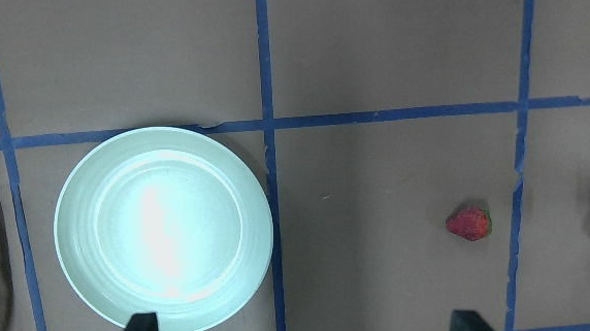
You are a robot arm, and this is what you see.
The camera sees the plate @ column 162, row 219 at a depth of 45.3 cm.
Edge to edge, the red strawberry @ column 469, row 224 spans 3.6 cm.
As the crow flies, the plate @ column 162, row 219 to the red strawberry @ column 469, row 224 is 28.7 cm.
